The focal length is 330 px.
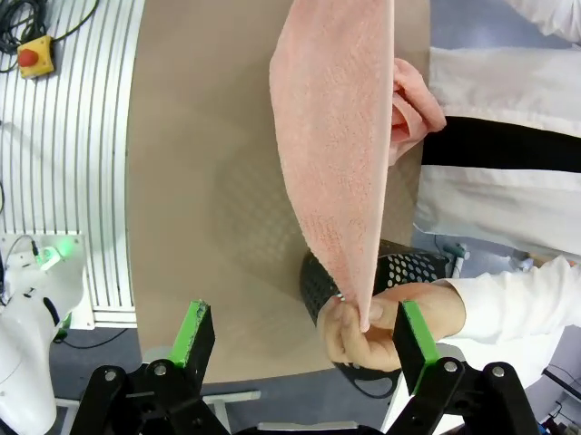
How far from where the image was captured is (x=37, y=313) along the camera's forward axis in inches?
17.08

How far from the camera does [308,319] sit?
27.28 inches

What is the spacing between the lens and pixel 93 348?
1451mm

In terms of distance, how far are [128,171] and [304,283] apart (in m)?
0.378

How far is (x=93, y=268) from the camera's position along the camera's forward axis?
25.79 inches

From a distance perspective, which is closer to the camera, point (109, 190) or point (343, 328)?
point (343, 328)

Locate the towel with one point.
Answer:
(340, 136)

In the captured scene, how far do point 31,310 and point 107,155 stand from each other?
0.357 meters

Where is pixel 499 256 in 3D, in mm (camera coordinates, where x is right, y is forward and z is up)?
(1576, 2140, -251)

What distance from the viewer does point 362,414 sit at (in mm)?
2121

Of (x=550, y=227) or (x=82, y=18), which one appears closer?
(x=550, y=227)

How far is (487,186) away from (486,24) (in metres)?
1.920

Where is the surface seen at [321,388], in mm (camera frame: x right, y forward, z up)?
(192, 1922, -1063)

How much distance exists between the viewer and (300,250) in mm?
646

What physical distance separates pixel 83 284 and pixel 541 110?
3.213 ft

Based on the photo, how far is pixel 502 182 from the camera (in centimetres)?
49.3

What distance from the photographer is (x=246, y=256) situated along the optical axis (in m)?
0.615

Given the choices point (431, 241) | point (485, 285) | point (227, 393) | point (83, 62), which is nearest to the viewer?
point (485, 285)
